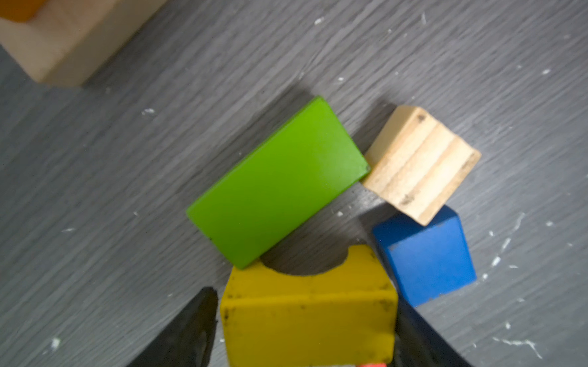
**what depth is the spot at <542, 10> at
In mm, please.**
~75 millimeters

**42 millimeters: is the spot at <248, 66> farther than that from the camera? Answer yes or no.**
Yes

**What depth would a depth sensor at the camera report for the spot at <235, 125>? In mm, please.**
~85 millimeters

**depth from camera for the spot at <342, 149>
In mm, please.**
~73 millimeters

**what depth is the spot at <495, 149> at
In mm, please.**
~89 millimeters

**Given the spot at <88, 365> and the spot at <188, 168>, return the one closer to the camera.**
The spot at <188, 168>

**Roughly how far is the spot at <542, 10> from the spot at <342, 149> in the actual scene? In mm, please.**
~85 millimeters

